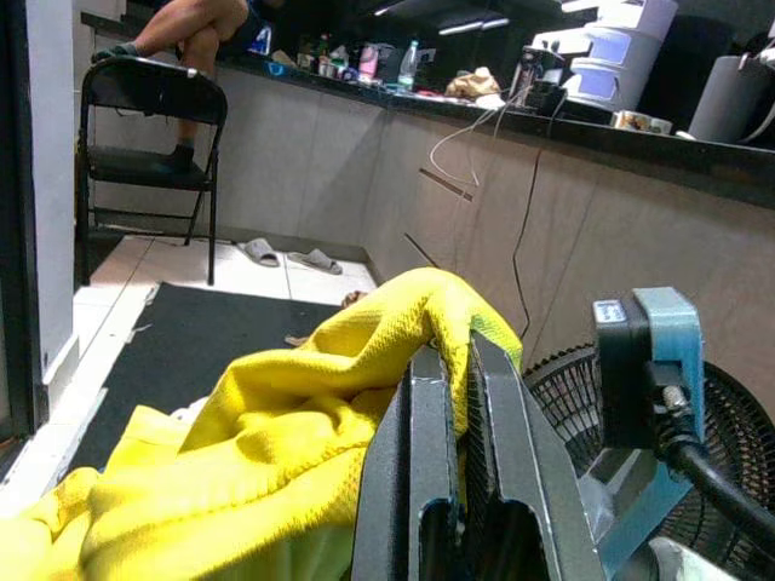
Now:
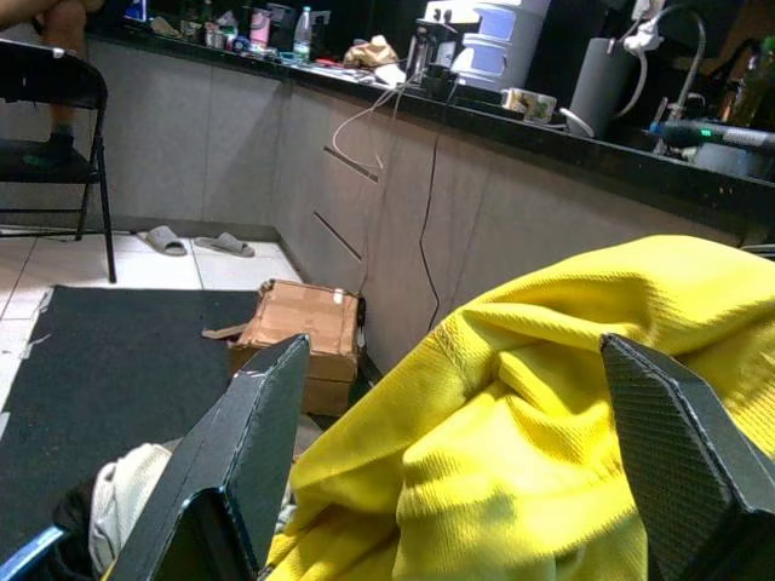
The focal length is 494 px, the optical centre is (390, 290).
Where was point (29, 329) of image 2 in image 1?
[134, 318]
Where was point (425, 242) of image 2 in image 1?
[519, 261]
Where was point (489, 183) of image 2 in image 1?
[595, 197]
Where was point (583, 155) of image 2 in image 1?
[708, 163]
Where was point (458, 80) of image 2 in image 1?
[566, 96]
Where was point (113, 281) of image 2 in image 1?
[211, 284]
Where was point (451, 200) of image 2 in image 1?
[550, 216]
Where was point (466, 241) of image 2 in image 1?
[565, 259]
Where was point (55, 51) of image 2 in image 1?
[189, 71]
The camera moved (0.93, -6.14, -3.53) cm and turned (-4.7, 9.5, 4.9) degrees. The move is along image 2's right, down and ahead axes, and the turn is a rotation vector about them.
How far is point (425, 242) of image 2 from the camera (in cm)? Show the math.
In image 1: (519, 261)
Lens distortion: small
With the camera's turn undone = (519, 261) rotated by (4.7, -9.5, -4.9) degrees = (431, 214)
Disparity in y = 214 - 242 = -28 px
Pixels from centre = 214 - 290 = -76 px
Depth = (focal length * move down - pixels from centre * move ahead) / disparity = (494 * (-6.14) - (-76) * (-3.53)) / (-28) = (-3033.16 - 268.28) / (-28) = -3301.44 / (-28) = 117.9 cm
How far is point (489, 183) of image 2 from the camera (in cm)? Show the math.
In image 1: (595, 197)
Lens distortion: small
With the camera's turn undone = (595, 197) rotated by (4.7, -9.5, -4.9) degrees = (498, 147)
Disparity in y = 147 - 183 = -36 px
Pixels from centre = 147 - 290 = -143 px
Depth = (focal length * move down - pixels from centre * move ahead) / disparity = (494 * (-6.14) - (-143) * (-3.53)) / (-36) = (-3033.16 - 504.79) / (-36) = -3537.95 / (-36) = 98.3 cm
